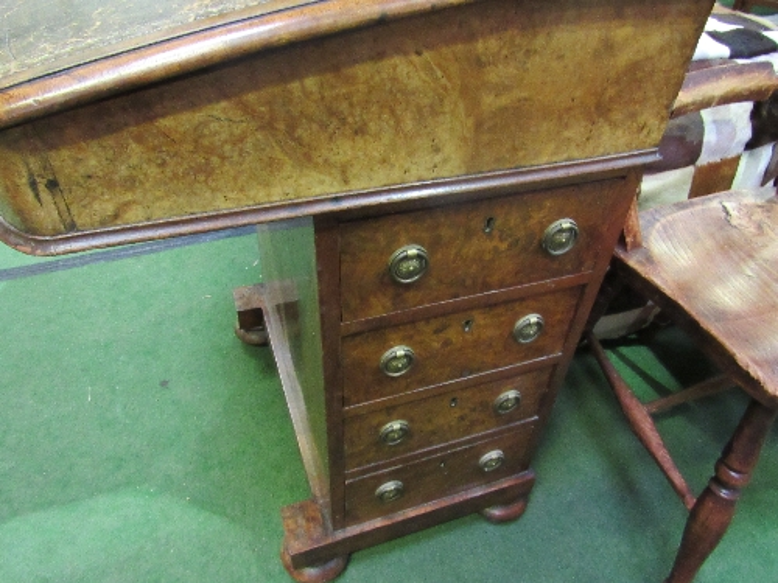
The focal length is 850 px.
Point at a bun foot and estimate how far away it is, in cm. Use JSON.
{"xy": [504, 512], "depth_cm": 161.2}
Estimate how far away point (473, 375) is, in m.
1.30
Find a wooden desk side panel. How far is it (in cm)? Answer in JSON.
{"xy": [299, 336], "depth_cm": 141.0}
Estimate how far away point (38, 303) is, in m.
2.05
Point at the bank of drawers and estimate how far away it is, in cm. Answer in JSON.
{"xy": [456, 338], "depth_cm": 123.1}
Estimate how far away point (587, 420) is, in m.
1.82
